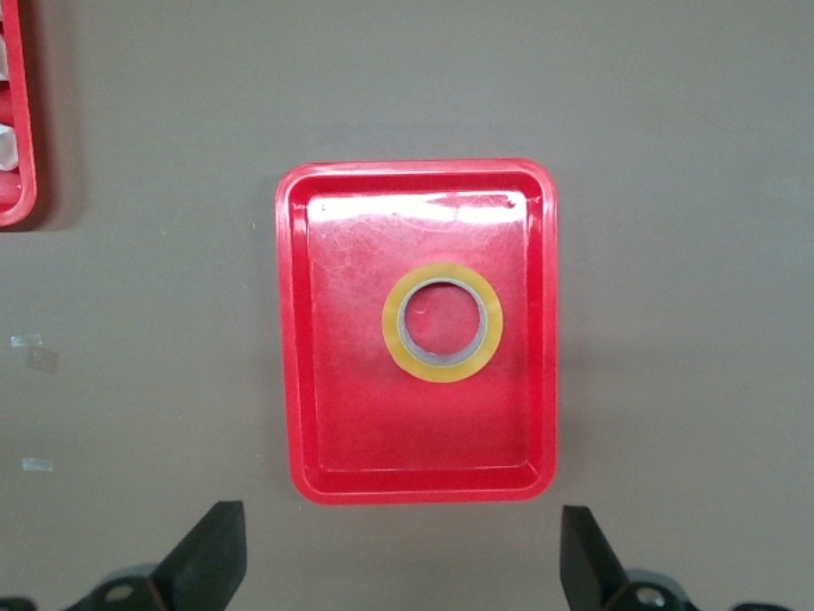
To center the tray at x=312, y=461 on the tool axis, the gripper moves 4.7 inches left and 4.9 inches down.
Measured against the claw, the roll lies right.
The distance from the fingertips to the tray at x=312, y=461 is 16.1 inches.
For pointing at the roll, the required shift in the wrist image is up.
